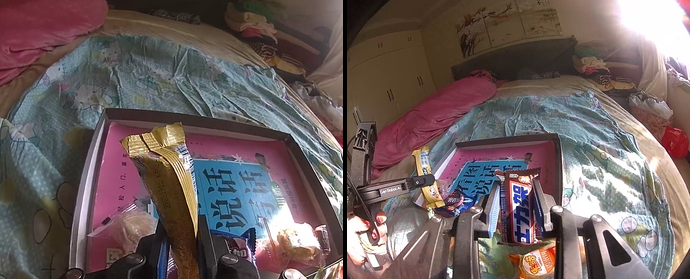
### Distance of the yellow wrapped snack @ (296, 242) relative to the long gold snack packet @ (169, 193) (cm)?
16.1 centimetres

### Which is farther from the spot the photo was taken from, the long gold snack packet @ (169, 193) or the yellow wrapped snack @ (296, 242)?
the yellow wrapped snack

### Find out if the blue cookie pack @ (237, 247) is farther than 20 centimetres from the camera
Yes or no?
no

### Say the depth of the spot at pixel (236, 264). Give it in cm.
6.7 centimetres

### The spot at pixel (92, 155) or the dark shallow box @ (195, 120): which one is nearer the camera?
the spot at pixel (92, 155)

